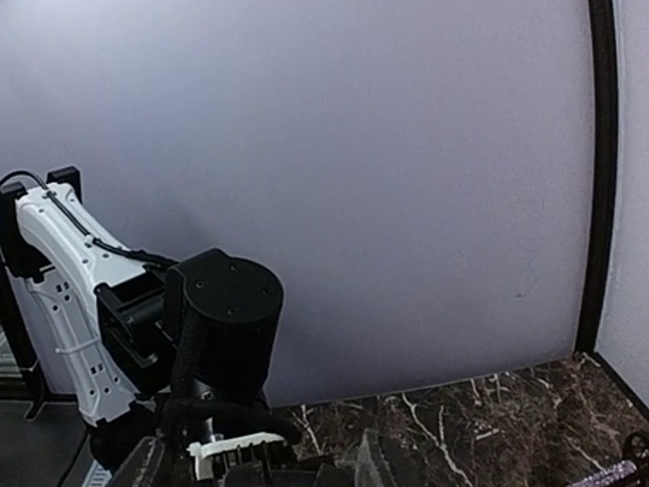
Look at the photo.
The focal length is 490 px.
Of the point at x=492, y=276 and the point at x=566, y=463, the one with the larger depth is the point at x=492, y=276.
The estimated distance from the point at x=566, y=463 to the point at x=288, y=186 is 55.3 centimeters.
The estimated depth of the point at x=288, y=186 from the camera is 68.3 centimeters.
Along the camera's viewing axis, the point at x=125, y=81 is 60.6 centimeters out.
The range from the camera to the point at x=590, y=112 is 68.3 centimeters.
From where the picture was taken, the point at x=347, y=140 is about 66.8 centimeters away.
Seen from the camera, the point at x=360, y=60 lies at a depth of 62.8 centimeters.
